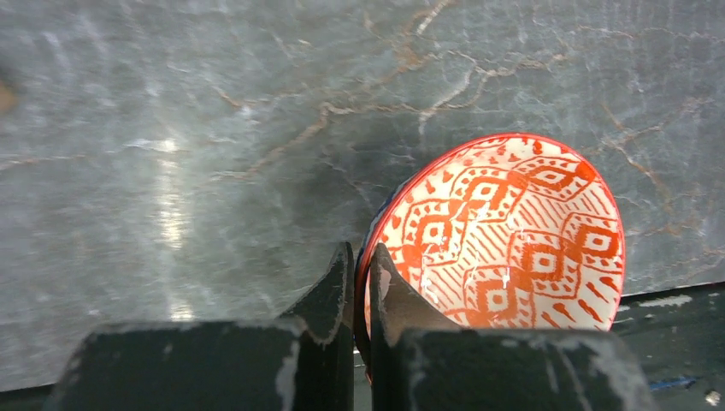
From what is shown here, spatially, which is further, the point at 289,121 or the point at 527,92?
the point at 527,92

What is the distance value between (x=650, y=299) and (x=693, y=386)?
83 millimetres

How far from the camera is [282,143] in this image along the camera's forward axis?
162 millimetres

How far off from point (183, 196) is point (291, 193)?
4.4 cm

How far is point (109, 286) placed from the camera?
149 mm

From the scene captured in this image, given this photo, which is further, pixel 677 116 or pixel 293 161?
pixel 677 116

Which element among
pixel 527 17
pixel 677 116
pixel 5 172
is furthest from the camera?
pixel 677 116

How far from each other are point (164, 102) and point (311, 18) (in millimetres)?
70

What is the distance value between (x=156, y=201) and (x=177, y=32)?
6.8 cm

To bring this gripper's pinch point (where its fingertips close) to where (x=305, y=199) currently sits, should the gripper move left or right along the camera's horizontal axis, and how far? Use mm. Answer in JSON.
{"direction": "left", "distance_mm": 26}

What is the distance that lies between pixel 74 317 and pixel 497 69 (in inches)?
8.65

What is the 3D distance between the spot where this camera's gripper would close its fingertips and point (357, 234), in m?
0.028

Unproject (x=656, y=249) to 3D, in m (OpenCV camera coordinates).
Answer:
(0.186, 0.028, 0.236)

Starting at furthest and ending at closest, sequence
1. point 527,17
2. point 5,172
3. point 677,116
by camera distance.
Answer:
1. point 677,116
2. point 527,17
3. point 5,172

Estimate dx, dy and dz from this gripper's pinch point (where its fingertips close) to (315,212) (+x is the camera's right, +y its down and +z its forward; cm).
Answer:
(-2.2, -1.6, 2.0)

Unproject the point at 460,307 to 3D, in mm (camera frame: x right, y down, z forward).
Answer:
(43, 47, 173)

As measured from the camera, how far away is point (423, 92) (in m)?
0.177

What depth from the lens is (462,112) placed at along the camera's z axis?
0.184 m

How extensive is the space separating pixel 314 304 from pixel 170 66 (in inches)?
4.65

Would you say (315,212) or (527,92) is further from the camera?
(527,92)

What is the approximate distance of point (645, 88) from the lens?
0.710 ft

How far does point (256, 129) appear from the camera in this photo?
0.158m

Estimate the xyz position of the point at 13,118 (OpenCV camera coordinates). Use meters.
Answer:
(-0.129, -0.032, 0.133)

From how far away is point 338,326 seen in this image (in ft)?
0.234

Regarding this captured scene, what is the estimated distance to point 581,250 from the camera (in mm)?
159

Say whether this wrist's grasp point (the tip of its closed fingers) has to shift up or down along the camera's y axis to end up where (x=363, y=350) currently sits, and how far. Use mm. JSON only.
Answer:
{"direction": "down", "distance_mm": 23}

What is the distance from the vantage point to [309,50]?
160mm
